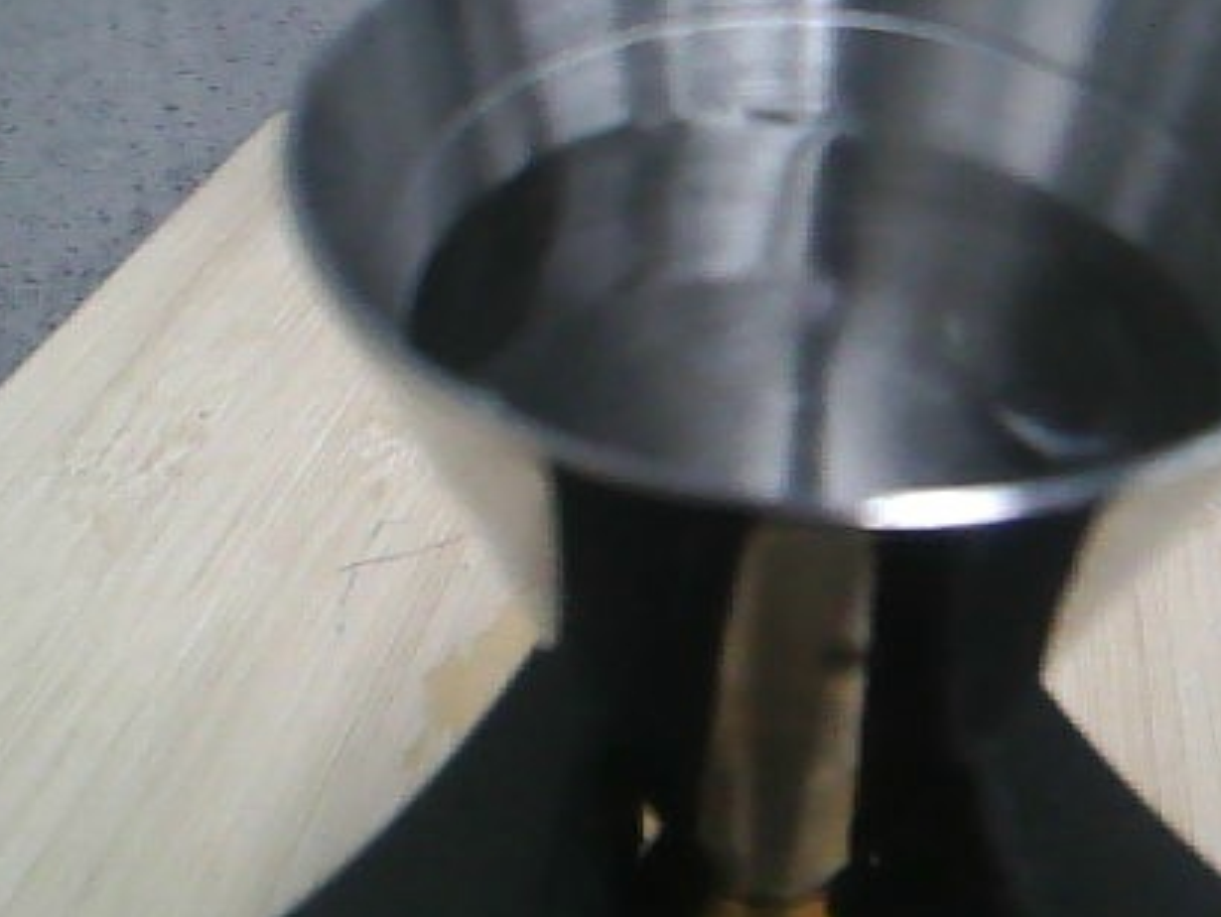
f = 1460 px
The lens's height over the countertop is 170 millimetres.
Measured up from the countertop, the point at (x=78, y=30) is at 0 millimetres.
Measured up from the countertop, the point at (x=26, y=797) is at 20 millimetres.
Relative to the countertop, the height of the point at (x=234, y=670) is 20 millimetres.
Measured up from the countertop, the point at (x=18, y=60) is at 0 millimetres.
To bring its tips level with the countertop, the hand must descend 81 millimetres.
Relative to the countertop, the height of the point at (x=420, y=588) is 20 millimetres.
